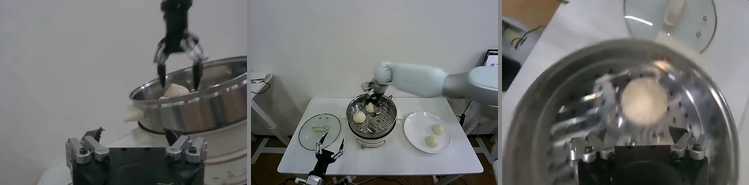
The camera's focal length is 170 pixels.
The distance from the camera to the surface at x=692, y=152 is 14 centimeters.
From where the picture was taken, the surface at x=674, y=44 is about 47 centimeters away.
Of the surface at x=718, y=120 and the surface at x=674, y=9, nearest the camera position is the surface at x=718, y=120.
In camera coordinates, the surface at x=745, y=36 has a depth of 51 centimeters.
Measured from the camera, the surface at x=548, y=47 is 42 centimeters away.
